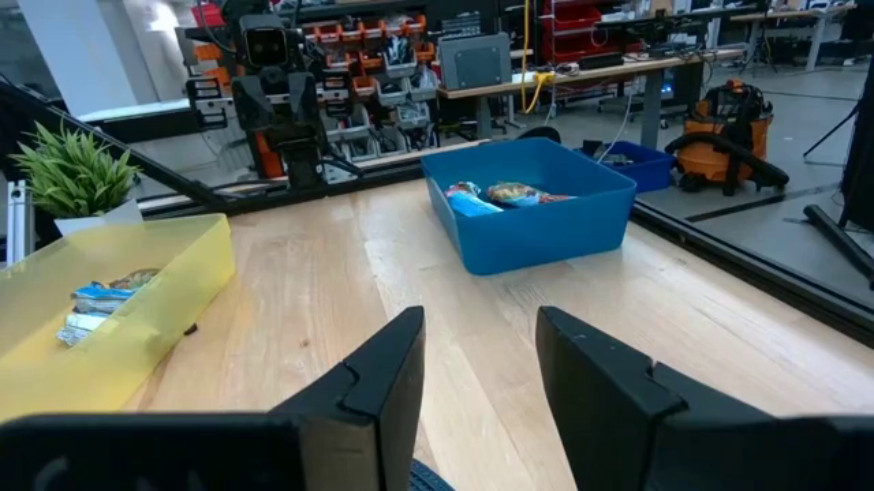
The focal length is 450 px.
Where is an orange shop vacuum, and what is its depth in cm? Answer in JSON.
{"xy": [720, 147], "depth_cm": 232.8}
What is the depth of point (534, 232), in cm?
43.3
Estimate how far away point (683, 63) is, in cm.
251.8
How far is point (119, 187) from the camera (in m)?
0.561
